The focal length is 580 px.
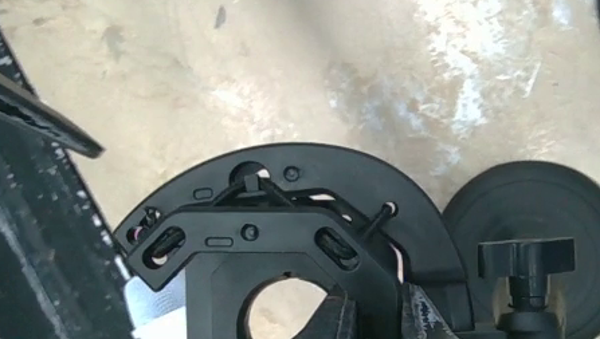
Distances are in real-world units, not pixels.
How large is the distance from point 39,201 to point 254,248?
0.34 meters

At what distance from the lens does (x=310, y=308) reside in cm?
35.7

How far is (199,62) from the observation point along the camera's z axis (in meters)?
0.39

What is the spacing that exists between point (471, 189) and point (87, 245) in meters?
0.26

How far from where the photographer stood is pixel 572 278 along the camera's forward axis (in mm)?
292

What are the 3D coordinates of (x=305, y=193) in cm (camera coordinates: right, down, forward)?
(0.2, 0.6, 14.4)

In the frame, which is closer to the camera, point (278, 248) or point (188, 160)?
point (278, 248)

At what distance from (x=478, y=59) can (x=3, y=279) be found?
0.35m

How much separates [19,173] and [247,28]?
191 millimetres

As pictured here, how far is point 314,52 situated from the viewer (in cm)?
36.4

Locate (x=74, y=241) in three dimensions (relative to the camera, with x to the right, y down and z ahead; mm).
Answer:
(-150, 50, 415)

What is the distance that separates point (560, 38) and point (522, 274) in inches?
7.02

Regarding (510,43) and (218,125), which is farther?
(218,125)

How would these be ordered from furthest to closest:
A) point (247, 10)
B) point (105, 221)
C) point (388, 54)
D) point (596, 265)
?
point (105, 221) → point (247, 10) → point (388, 54) → point (596, 265)

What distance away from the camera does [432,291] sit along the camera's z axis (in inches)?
5.64

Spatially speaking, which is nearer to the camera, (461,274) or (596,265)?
(461,274)

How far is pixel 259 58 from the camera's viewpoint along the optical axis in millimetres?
377

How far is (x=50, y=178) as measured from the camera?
0.42m

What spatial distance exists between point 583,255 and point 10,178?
37.9cm

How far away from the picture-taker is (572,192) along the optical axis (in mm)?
296

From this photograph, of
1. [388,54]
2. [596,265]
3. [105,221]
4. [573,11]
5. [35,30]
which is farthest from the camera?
[35,30]

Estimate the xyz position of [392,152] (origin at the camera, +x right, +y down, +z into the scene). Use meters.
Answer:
(0.055, -0.010, 0.344)

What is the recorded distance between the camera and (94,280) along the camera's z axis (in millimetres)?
407
